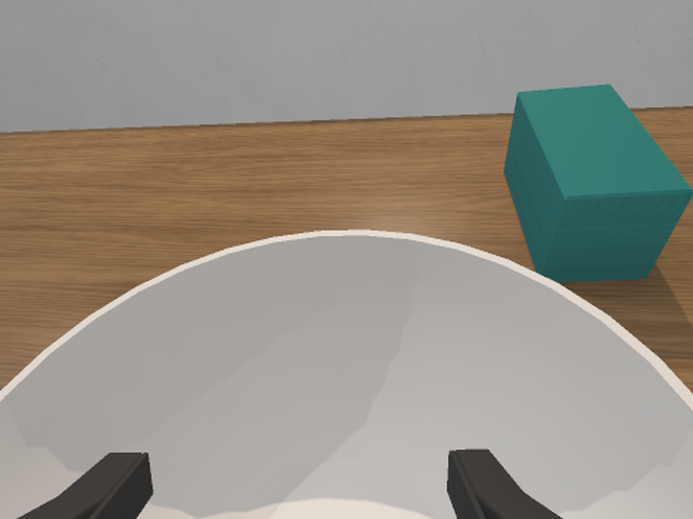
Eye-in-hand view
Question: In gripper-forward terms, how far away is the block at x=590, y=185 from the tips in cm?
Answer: Around 9.2 cm

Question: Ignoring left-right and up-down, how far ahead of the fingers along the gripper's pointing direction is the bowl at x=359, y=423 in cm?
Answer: Around 5.7 cm

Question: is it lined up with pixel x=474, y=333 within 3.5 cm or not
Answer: No

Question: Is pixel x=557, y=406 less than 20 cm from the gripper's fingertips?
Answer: Yes

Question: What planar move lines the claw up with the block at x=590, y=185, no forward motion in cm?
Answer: Right 11.3 cm, up 7.4 cm

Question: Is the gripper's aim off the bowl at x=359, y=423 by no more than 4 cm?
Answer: Yes

